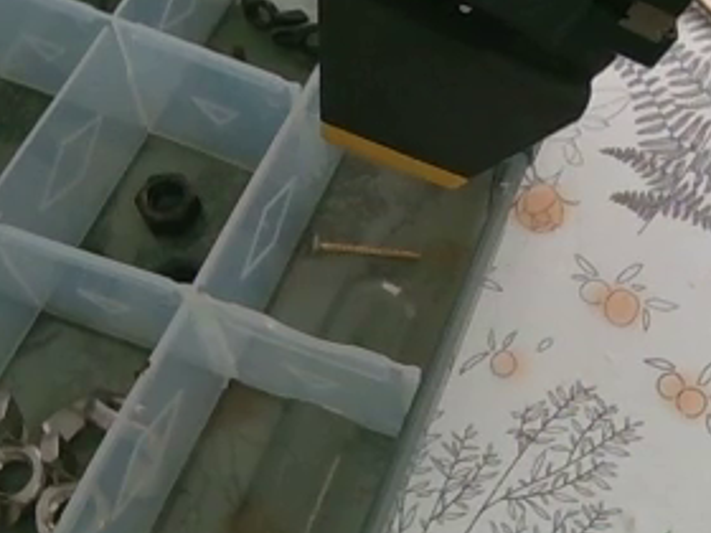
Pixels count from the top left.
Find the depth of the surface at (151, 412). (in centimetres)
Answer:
I'd say 26.0 cm.
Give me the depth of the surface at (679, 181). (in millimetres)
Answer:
Close to 337 mm.
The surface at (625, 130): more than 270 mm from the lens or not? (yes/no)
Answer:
Yes.
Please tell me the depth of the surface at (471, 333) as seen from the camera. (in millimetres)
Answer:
315 mm from the camera.
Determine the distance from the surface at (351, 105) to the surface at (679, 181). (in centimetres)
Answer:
Somewhere around 17.2 cm.
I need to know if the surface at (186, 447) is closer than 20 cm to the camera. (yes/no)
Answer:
No.
